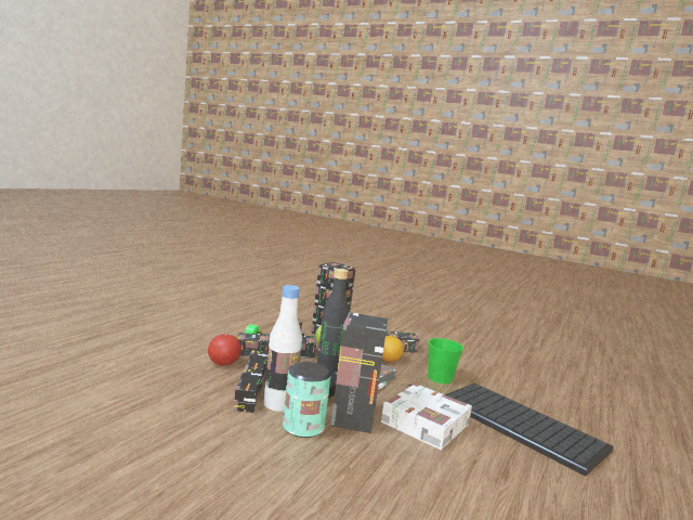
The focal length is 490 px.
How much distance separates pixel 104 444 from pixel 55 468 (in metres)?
0.076

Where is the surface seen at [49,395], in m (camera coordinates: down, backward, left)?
(0.241, -0.876, 0.527)

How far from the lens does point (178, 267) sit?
189.0 centimetres

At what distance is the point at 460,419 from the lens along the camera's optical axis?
0.911 metres

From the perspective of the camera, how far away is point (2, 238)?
1.991m

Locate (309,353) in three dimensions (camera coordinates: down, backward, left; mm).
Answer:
(224, -1180, 89)

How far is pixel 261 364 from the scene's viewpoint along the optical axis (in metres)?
1.012

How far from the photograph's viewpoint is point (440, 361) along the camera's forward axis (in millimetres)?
1115

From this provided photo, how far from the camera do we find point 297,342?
90.6 cm

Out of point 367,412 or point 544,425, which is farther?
point 544,425

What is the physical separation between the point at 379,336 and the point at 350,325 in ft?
0.175

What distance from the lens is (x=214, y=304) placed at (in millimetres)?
1492

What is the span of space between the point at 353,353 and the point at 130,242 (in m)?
1.703

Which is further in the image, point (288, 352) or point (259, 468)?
point (288, 352)

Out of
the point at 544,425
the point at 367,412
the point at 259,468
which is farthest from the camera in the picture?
the point at 544,425

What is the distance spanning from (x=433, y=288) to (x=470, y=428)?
1135 mm

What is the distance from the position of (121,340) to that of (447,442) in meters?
0.765

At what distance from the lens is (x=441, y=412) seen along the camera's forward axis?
2.980 feet

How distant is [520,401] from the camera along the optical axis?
3.576 ft

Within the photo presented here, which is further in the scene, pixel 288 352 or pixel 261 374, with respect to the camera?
pixel 261 374

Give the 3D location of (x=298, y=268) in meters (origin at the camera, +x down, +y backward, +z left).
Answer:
(0.035, -2.125, 0.207)

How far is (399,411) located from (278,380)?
22.7cm

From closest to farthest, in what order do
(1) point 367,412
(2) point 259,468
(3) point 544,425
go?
(2) point 259,468 → (1) point 367,412 → (3) point 544,425
